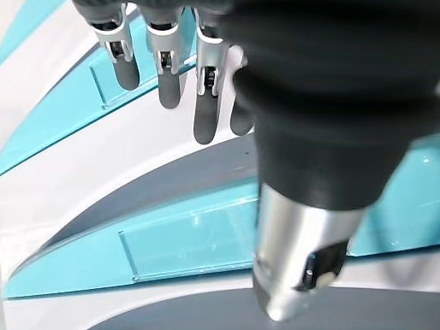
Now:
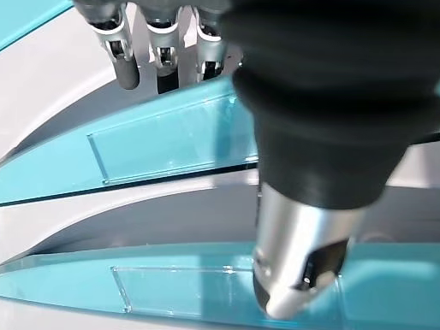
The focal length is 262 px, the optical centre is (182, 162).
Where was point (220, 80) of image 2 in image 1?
[245, 187]
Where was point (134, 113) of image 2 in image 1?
[163, 214]
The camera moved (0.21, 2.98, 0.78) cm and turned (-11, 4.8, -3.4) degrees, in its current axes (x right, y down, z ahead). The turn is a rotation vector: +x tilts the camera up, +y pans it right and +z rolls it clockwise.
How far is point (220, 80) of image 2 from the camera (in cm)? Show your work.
In image 1: (245, 187)
Lens distortion: small
With the camera's turn undone = (245, 187) rotated by (11, -4.8, 3.4) degrees = (222, 140)
Parallax in y = 140 − 80 = 60 px
Pixels from centre = 140 − 162 = -22 px
Depth = (focal length × move down − pixels from centre × move ahead) / parallax = (262 × 2.98 − (-22) × 0.78) / 60 = (780.76 − (-17.16)) / 60 = 797.92 / 60 = 13.3 cm
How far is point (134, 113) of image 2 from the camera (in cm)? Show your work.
In image 1: (163, 214)
Lens distortion: small
With the camera's turn undone = (163, 214) rotated by (11, -4.8, 3.4) degrees = (140, 161)
Parallax in y = 161 − 113 = 48 px
Pixels from centre = 161 − 162 = -1 px
Depth = (focal length × move down − pixels from centre × move ahead) / parallax = (262 × 2.98 − (-1) × 0.78) / 48 = (780.76 − (-0.78)) / 48 = 781.54 / 48 = 16.3 cm
